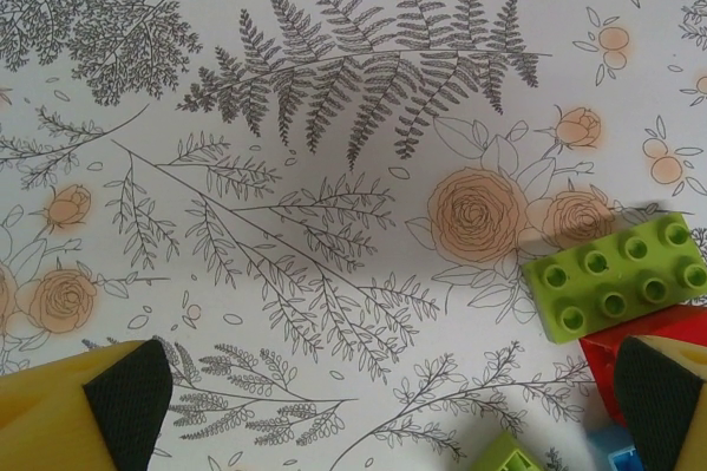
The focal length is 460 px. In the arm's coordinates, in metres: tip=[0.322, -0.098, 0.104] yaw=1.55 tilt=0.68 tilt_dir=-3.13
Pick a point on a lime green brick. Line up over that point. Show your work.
Lime green brick: pixel (616, 277)
Going straight down, the gripper lands at: (394, 330)
Offset right in the image ≈ 0.083 m
Offset up in the image ≈ 0.019 m
Image right, in the arm's axes = (cos(yaw), sin(yaw)) = (cos(1.55), sin(1.55)) = (0.021, 1.000)
Image up, in the arm's axes = (-sin(yaw), cos(yaw)) = (-1.000, 0.021)
Move = offset right · image right + offset up · image up = 0.083 · (0.021, 1.000) + 0.019 · (-1.000, 0.021) = (-0.017, 0.083) m
Target = tip + move = (0.322, -0.098) + (-0.017, 0.083) = (0.305, -0.015) m
Distance to move = √((-0.017)² + 0.083²) = 0.085 m
Lined up already (within 0.02 m)? 0.085 ≥ 0.02, so no
